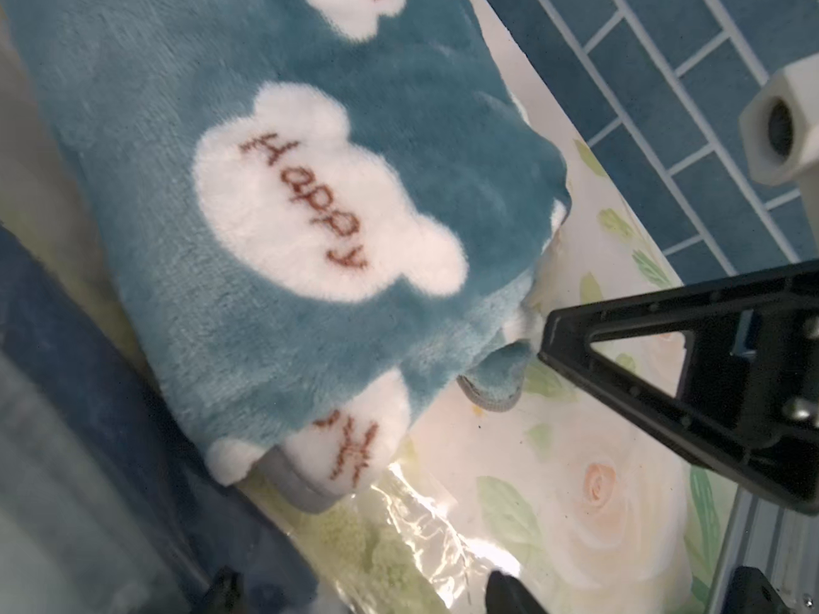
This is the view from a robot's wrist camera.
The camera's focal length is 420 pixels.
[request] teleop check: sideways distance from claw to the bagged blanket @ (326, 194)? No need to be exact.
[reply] 1 centimeter left
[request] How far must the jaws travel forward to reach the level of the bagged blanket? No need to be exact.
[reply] About 6 centimeters
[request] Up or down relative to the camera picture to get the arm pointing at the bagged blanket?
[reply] Up
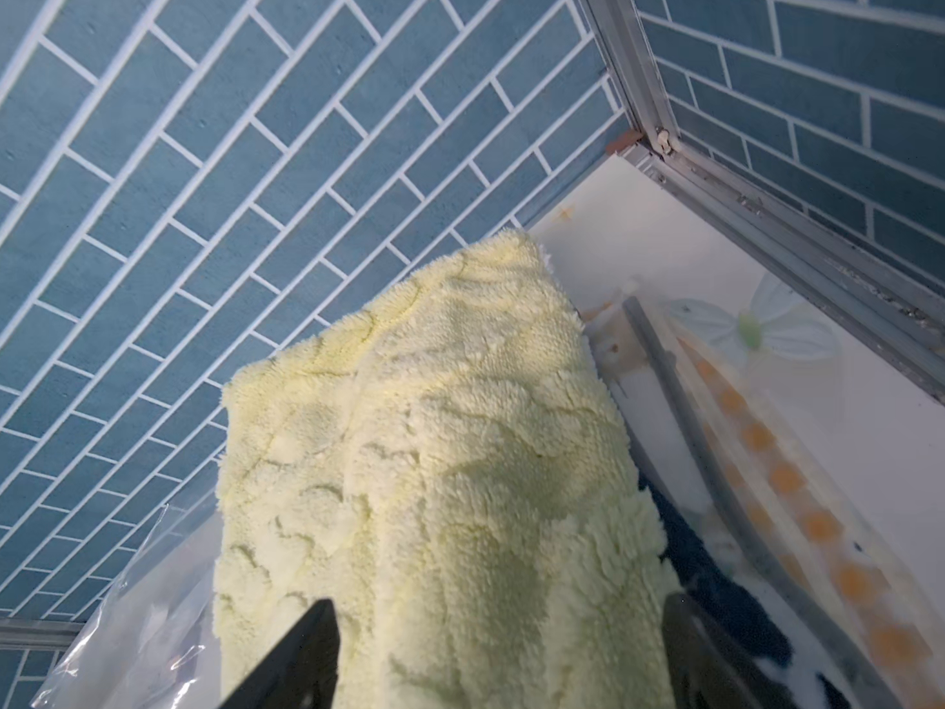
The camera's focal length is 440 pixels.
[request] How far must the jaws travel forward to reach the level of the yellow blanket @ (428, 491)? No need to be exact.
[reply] About 7 centimeters
